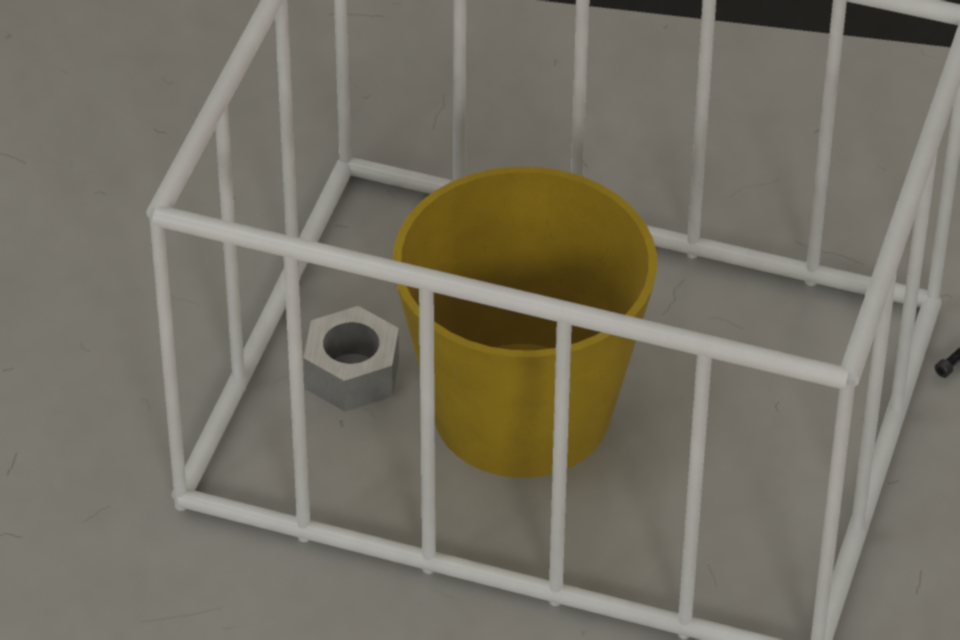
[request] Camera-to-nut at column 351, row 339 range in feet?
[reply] Around 4.3 feet
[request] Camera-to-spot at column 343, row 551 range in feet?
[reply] Around 4.2 feet
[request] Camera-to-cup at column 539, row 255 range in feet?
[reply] Around 4.3 feet
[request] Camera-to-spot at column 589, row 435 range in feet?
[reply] Around 4.2 feet
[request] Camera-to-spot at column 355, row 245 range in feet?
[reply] Around 4.5 feet
